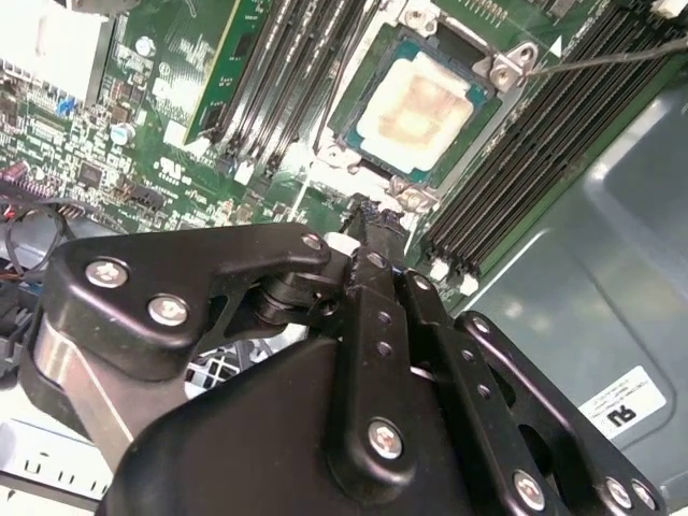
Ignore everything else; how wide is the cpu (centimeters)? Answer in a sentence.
The physical width of the cpu comes out to 4.3 centimetres.
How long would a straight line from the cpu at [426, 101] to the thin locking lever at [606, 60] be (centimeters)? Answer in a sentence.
The cpu and the thin locking lever sit about 7.9 centimetres from each other.
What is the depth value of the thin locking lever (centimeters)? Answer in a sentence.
In this image, the depth of the thin locking lever is roughly 18.3 centimetres.
